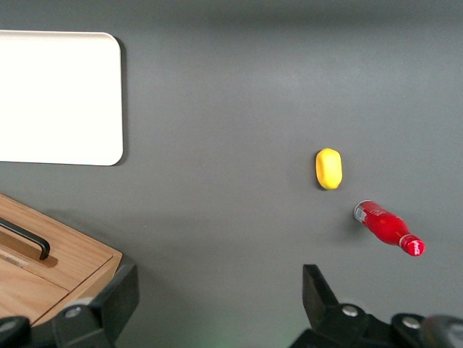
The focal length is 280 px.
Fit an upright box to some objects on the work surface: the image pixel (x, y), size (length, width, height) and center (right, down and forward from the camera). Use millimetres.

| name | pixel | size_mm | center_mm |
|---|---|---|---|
| red bottle | [387, 226] | [40, 37, 191] | [263, 85, 488] |
| yellow soap bar | [328, 162] | [76, 43, 48] | [189, -11, 549] |

